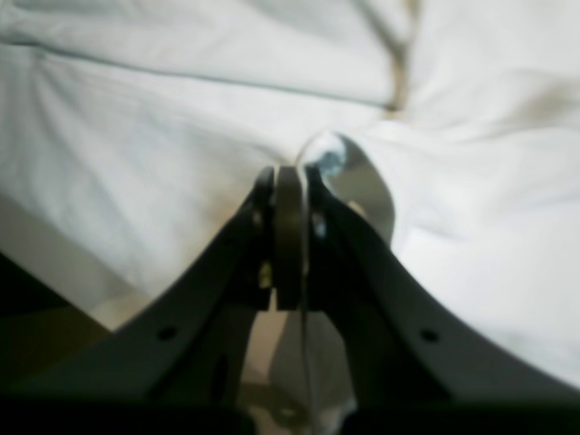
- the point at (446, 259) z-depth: 14.0 centimetres
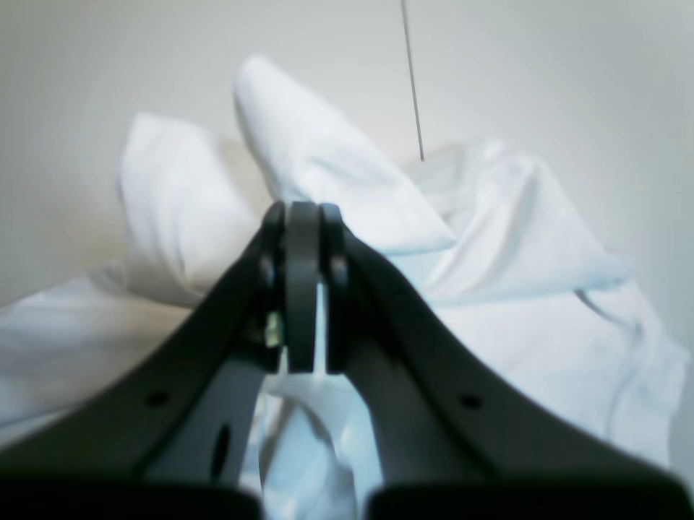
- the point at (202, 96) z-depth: 24.9 centimetres
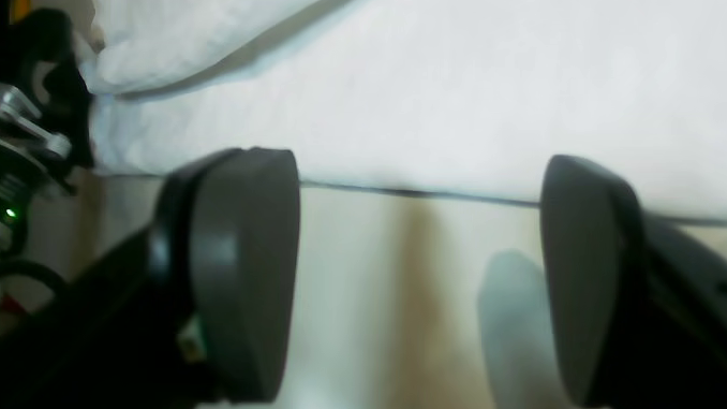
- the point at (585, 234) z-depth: 9.3 centimetres
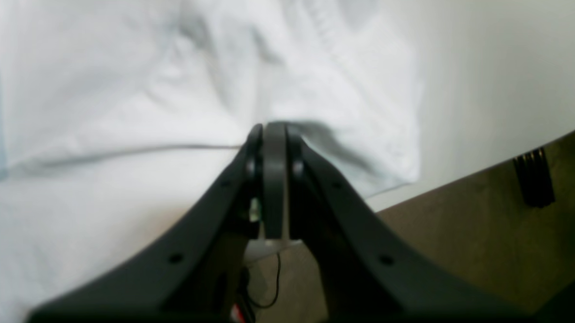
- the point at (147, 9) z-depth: 11.8 centimetres
